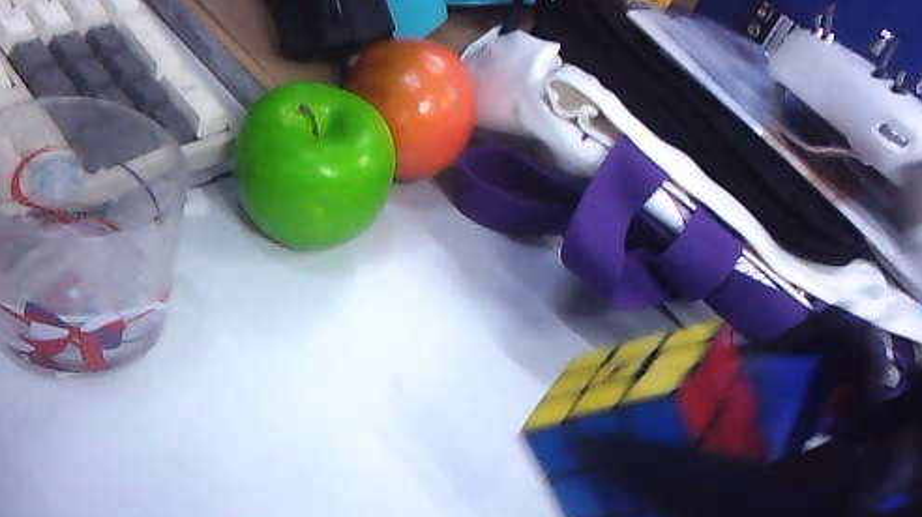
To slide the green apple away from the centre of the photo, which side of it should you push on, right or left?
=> right
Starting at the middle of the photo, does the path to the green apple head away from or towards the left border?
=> towards
